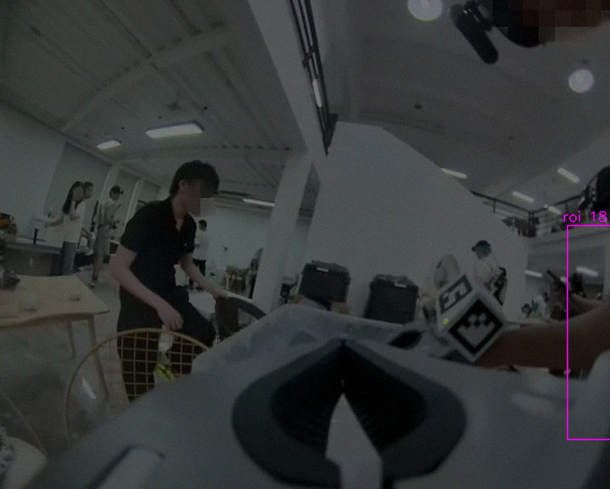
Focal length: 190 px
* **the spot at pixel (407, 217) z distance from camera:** 2.82m
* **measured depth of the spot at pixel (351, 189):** 3.05m
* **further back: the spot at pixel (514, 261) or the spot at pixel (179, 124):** the spot at pixel (514, 261)
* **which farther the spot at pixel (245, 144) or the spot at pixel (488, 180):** the spot at pixel (488, 180)
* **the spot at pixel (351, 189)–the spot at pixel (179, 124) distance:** 2.64m
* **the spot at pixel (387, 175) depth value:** 2.96m
